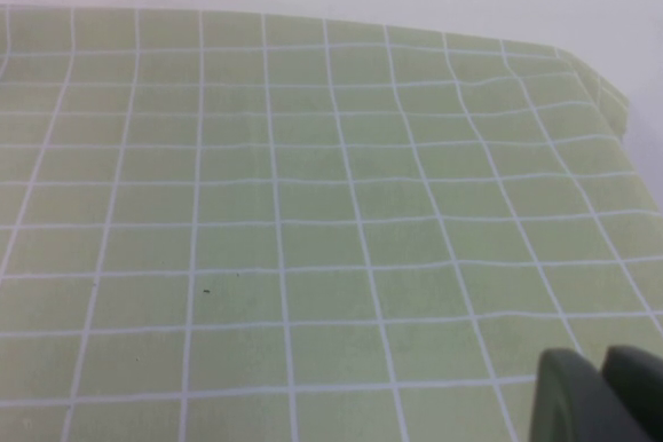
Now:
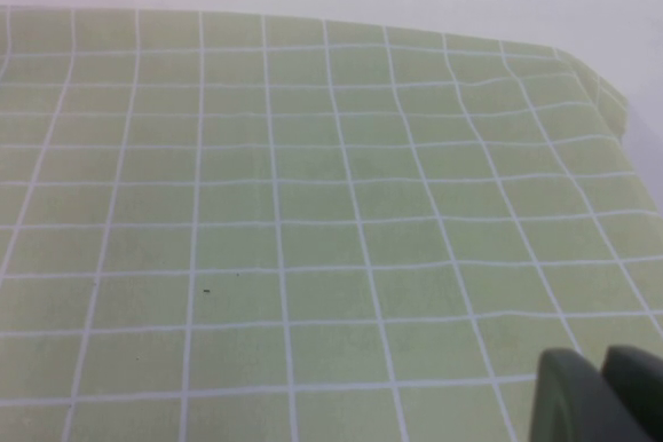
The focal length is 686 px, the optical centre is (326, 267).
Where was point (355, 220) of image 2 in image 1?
[355, 220]
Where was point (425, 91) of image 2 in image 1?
[425, 90]
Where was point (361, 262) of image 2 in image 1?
[361, 262]
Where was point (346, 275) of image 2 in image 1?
[346, 275]
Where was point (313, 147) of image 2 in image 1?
[313, 146]
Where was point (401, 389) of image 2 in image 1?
[401, 390]
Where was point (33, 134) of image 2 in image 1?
[33, 134]
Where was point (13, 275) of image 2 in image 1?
[12, 275]
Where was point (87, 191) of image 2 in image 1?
[87, 191]
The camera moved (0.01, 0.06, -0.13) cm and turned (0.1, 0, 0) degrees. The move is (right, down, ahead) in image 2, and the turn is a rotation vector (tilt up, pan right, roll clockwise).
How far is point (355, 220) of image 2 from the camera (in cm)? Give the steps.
Match in image 1: (355, 220)
Lens distortion: small
With the camera's turn undone = (355, 220) rotated by (-0.1, 0, 0) degrees = (355, 221)
Disparity in y = 221 - 220 = 1 px, too small to triangulate
Depth ≈ 40.9 cm
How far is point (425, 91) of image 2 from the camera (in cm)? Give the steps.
Match in image 1: (425, 90)
Lens distortion: small
With the camera's turn undone = (425, 90) rotated by (-0.1, 0, 0) degrees = (425, 91)
Disparity in x = 425 - 425 = 0 px, too small to triangulate
Depth ≈ 52.9 cm
